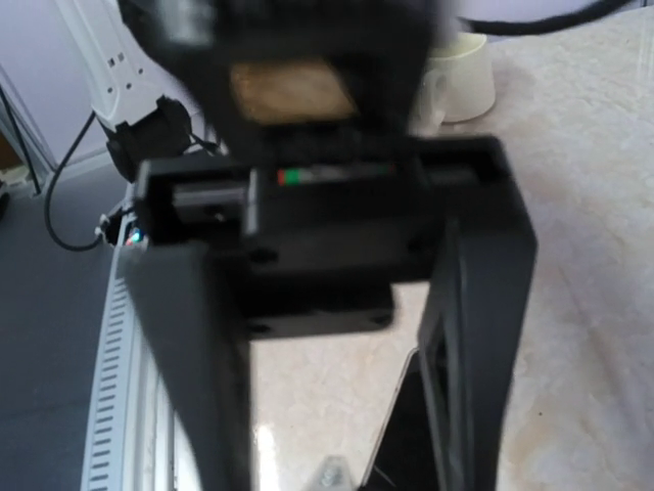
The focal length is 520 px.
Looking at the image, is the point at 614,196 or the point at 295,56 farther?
the point at 614,196

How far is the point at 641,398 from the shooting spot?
32.5 cm

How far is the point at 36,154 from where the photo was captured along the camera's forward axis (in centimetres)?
74.1

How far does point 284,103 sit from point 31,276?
24.63 inches

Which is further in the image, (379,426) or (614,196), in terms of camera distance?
(614,196)

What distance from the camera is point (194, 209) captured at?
0.441 feet

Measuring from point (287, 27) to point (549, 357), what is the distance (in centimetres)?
37.0

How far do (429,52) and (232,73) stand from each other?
0.090 feet

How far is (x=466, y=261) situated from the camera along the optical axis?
0.114 m

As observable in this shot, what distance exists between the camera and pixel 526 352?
375mm

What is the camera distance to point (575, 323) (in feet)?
1.247

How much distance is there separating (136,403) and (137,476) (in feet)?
0.224

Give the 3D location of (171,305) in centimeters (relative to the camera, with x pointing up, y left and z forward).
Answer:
(-1.3, 3.4, 11.4)

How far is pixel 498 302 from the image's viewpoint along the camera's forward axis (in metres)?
0.113

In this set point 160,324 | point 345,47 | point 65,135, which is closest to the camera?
point 345,47

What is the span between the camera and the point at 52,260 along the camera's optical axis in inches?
23.87

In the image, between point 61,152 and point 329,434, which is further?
point 61,152

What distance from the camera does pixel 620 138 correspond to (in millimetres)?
509

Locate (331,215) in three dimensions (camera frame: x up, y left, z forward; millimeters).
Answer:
(7, -2, 122)

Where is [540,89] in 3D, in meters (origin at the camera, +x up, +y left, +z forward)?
(0.193, -0.270, 0.603)

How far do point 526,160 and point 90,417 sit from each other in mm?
495

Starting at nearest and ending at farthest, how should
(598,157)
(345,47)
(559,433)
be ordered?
(345,47), (559,433), (598,157)

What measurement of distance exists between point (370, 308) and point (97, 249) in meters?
0.523
